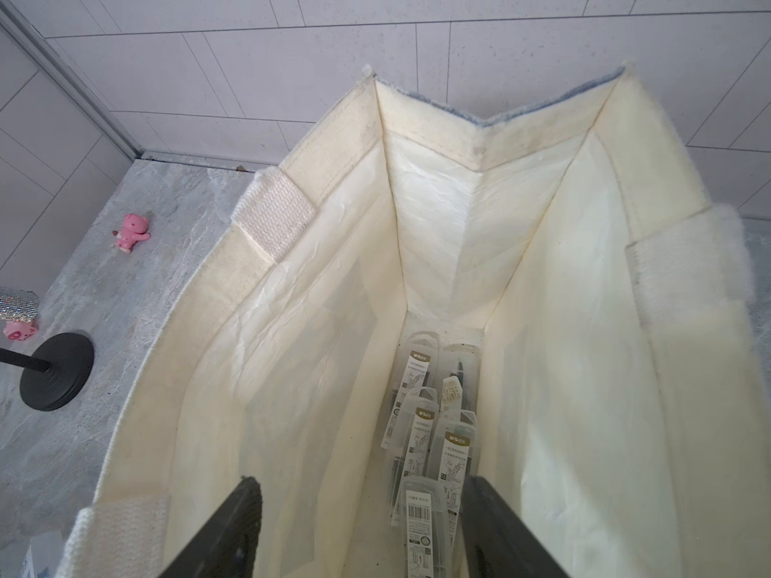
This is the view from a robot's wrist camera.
Depth-wise, along the approach, the canvas bag near (535,225) lies in front of the fingers by 7 inches.
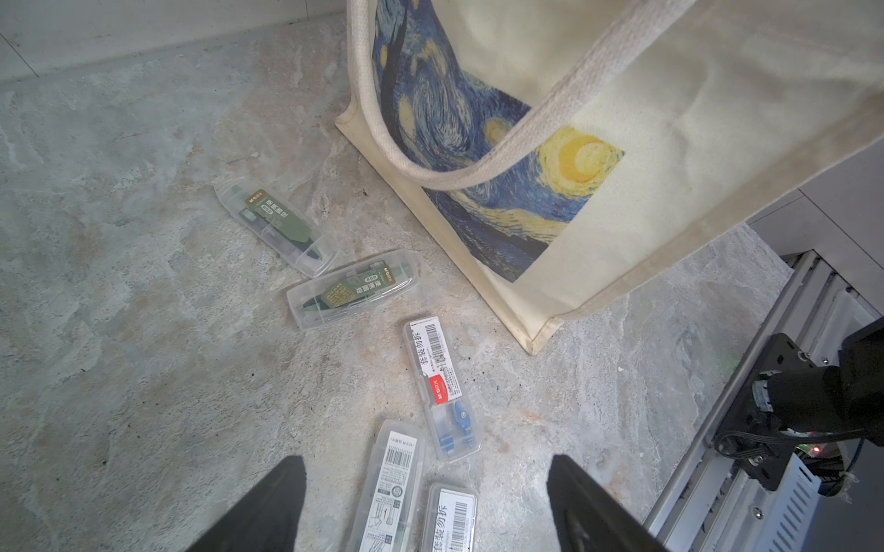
Depth-wise, along the approach, the canvas bag near (578,135) lies in front of the fingers by 5 inches.
